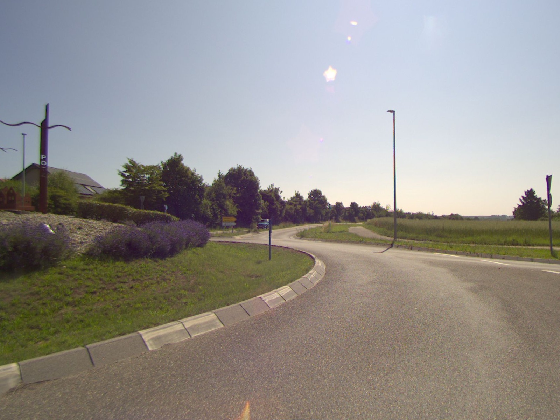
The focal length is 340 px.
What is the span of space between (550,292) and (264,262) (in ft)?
24.2

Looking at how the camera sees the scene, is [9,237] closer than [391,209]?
Yes

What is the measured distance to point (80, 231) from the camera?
9183 millimetres

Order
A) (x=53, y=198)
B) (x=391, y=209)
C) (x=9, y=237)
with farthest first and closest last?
(x=53, y=198), (x=391, y=209), (x=9, y=237)

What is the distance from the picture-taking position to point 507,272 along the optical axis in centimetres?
911

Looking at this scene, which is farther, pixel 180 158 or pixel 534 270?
pixel 180 158

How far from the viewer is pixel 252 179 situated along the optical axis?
61.3 meters

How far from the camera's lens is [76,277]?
6.26 meters

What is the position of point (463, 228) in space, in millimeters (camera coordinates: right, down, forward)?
(14382, 1374, 26178)

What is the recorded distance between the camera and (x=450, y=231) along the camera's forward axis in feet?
87.4

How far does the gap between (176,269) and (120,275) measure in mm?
1257

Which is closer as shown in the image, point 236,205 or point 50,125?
point 50,125

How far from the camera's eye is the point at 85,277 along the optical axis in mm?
6328

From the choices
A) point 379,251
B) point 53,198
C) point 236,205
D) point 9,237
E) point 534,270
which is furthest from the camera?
point 236,205

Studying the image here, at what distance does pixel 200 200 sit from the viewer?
145 ft

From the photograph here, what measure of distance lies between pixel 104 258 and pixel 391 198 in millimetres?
17898

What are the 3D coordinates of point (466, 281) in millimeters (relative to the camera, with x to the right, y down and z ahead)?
(4203, 1552, 7526)

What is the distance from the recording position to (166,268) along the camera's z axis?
25.4 feet

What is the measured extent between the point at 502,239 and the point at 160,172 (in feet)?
119

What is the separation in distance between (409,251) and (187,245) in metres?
10.2

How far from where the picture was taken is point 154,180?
38.4m

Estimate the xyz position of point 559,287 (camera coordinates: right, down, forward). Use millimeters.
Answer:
(6046, 1614, 7125)

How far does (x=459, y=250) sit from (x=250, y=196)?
47.4m
